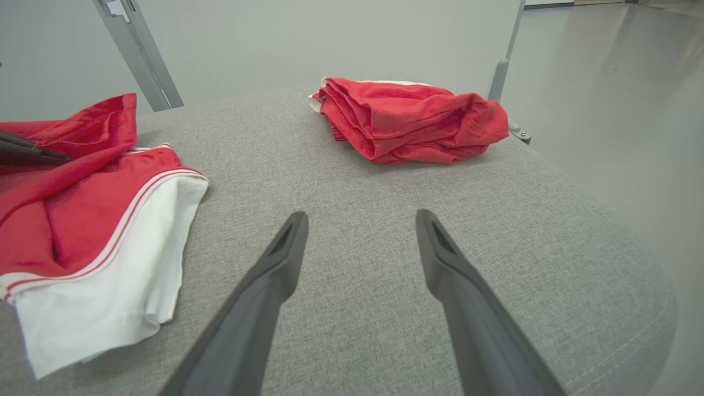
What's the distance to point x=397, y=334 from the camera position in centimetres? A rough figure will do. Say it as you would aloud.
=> sixteen centimetres
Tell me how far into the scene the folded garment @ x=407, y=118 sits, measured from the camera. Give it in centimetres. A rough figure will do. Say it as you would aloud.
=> twenty-one centimetres
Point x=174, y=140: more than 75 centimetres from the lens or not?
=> no
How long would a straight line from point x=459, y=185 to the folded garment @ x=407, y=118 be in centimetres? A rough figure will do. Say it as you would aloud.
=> eight centimetres
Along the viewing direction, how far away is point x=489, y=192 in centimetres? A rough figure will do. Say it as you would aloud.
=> twenty-three centimetres
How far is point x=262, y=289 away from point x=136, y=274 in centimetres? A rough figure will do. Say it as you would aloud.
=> thirteen centimetres
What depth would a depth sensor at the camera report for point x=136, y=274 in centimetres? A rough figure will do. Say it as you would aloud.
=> fifteen centimetres
